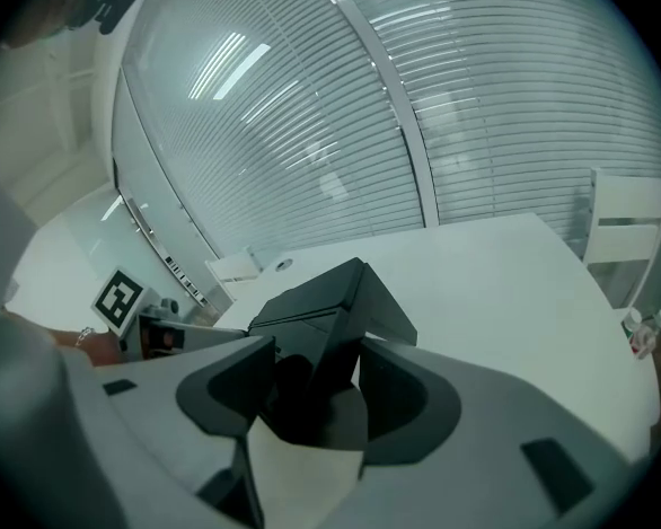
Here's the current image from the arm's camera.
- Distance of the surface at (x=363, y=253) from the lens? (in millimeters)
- 423mm.
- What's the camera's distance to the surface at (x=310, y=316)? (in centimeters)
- 12cm.
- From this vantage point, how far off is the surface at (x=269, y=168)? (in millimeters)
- 480mm.
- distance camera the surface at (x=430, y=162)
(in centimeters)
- 32cm.
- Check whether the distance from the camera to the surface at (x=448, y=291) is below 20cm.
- No.
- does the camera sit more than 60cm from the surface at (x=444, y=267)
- No.
